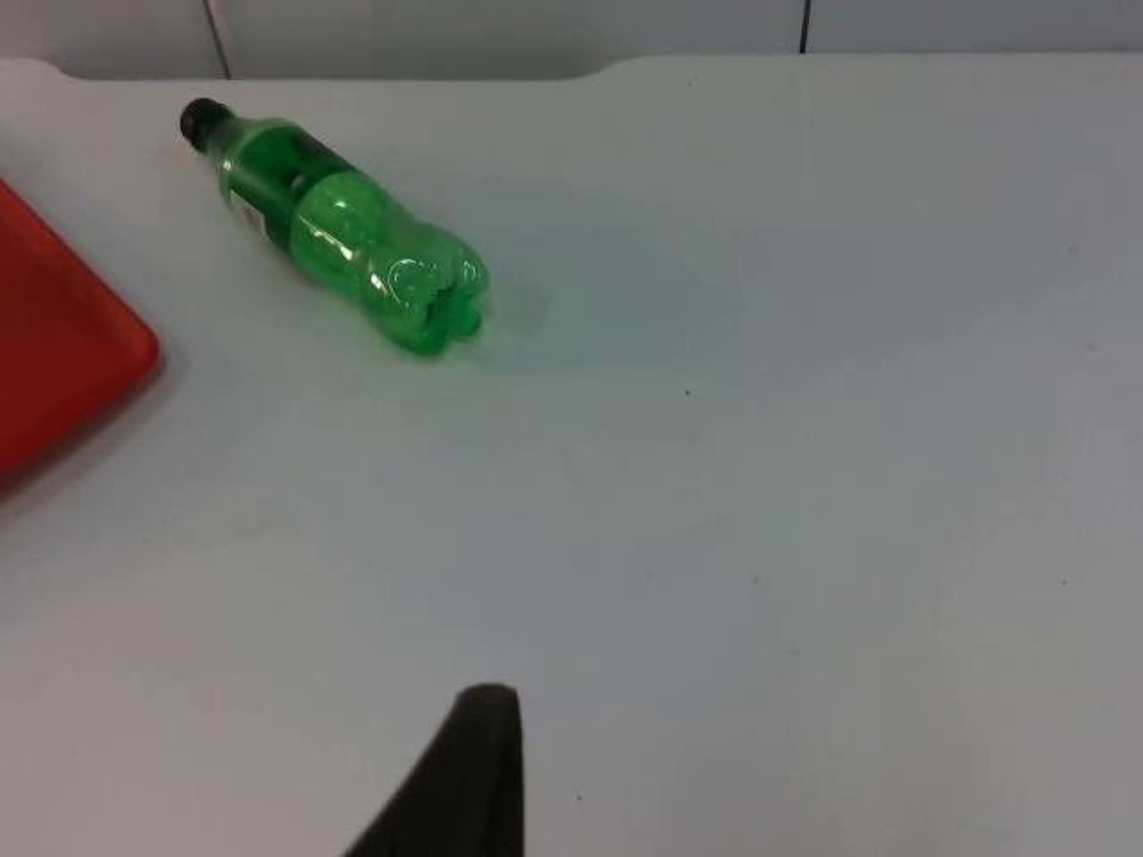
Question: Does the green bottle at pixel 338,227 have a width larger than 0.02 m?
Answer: Yes.

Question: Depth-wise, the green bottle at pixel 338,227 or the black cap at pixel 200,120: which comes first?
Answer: green bottle

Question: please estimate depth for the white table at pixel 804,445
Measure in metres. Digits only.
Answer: 0.508

